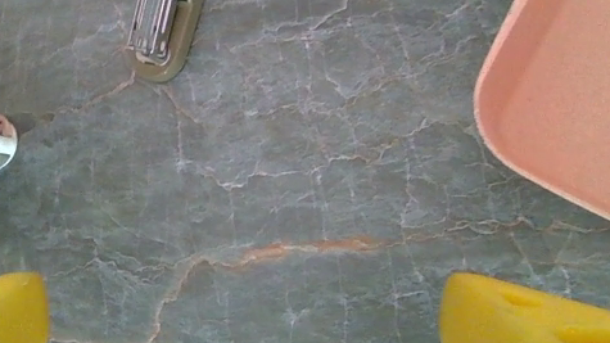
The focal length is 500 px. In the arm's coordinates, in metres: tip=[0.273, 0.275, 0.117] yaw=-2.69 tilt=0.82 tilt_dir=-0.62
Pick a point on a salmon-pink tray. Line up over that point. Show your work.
Salmon-pink tray: at (584, 62)
Where the gripper would land: (371, 267)
Error right in the picture: about 0.074 m
Error up in the picture: about 0.065 m
Picture right, in the arm's axes = (cos(yaw), sin(yaw)) = (cos(-2.69), sin(-2.69)) = (-0.900, -0.436)
Picture up, in the arm's axes = (-sin(yaw), cos(yaw)) = (0.436, -0.900)
Move = error right * picture right + error up * picture up = 0.074 * (-0.900, -0.436) + 0.065 * (0.436, -0.900) = (-0.038, -0.091) m
Target = tip + move = (0.273, 0.275) + (-0.038, -0.091) = (0.235, 0.184) m
Distance to move = sqrt((-0.038)^2 + (-0.091)^2) = 0.099 m
Lined up already (within 0.02 m)? 0.099 >= 0.02, so no
